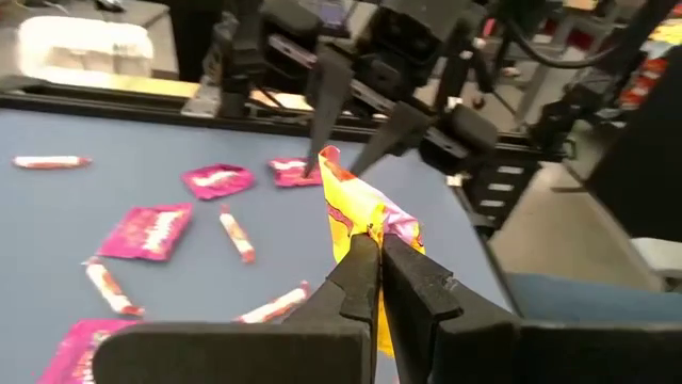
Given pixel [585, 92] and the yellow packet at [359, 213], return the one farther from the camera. Pixel [585, 92] lies farther out.
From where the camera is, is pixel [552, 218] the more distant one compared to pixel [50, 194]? Yep.
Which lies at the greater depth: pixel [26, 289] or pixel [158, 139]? Pixel [158, 139] is the farther one.
